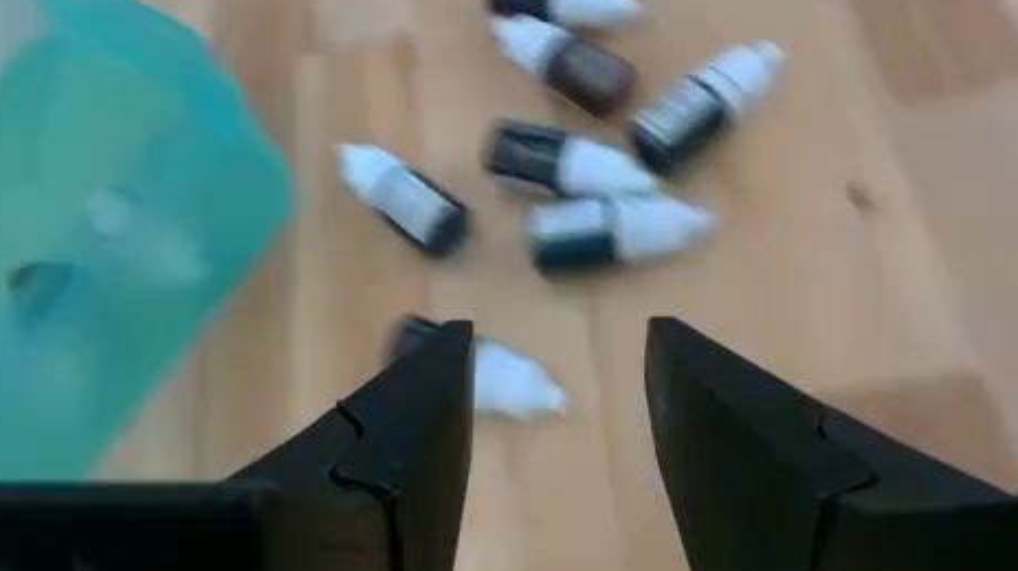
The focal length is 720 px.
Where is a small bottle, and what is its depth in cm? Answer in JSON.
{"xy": [711, 99], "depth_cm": 19.5}
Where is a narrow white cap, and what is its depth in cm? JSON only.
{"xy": [530, 38], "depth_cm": 21.9}
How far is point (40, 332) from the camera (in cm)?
17.2
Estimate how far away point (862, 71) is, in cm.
20.5
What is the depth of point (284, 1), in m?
0.28
